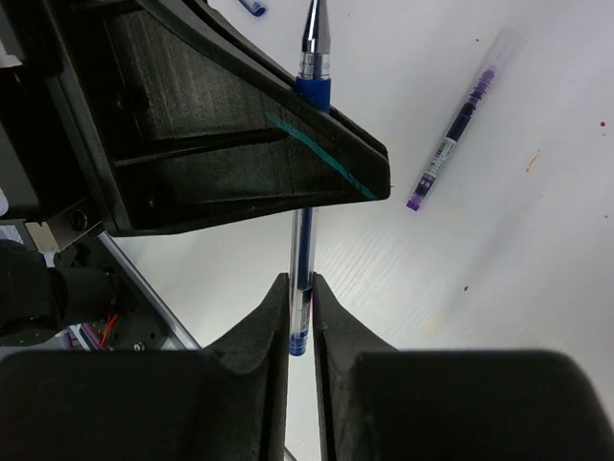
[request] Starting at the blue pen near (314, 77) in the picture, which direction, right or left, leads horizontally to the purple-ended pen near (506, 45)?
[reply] right
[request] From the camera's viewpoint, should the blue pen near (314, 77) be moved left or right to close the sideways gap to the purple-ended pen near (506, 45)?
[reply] right
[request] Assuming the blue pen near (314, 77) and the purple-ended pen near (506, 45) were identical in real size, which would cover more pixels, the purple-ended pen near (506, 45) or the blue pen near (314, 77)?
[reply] the blue pen
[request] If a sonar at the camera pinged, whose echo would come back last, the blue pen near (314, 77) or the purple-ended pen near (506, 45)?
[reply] the purple-ended pen
